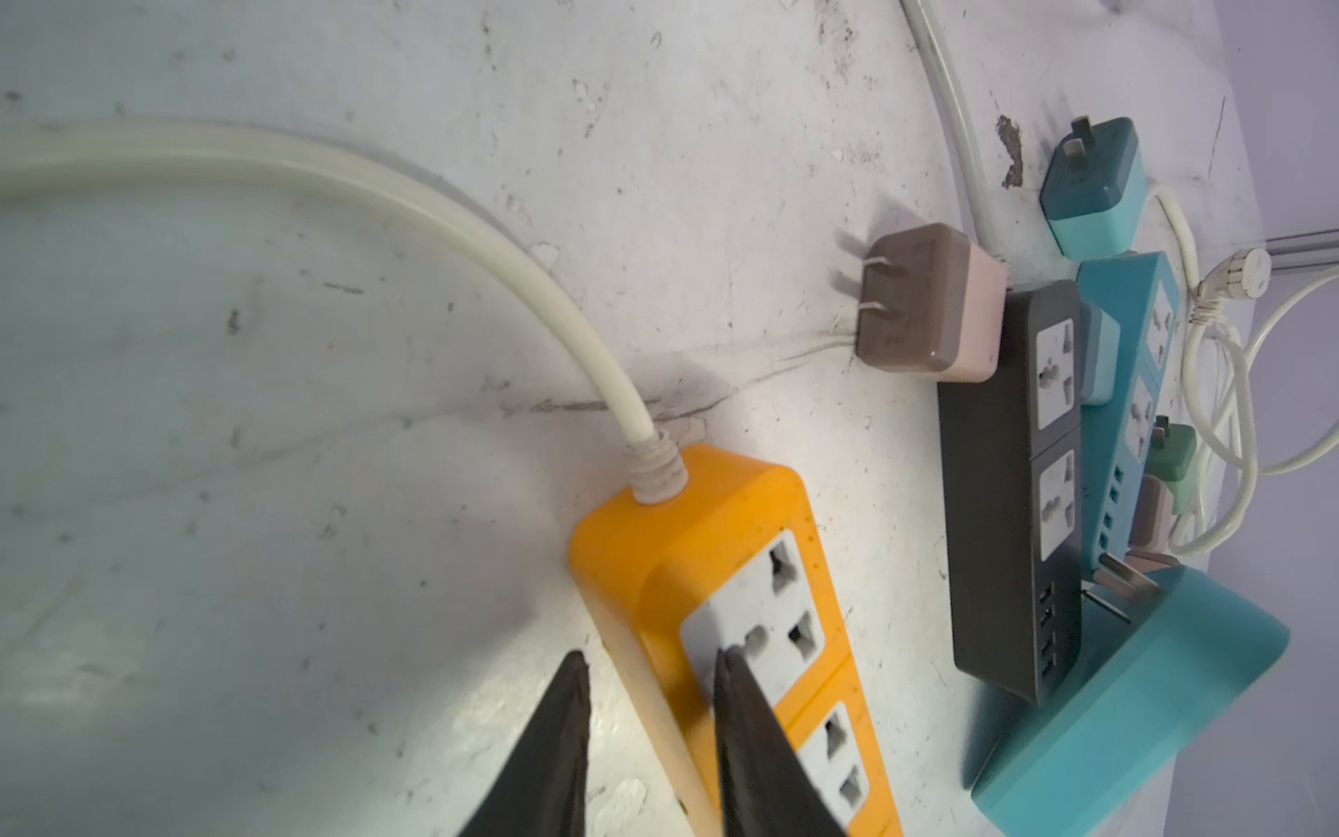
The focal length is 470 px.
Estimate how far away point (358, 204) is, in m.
0.09
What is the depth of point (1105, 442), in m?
0.22
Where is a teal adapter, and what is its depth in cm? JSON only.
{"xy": [1095, 190], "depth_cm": 21.1}
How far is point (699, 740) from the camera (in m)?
0.09
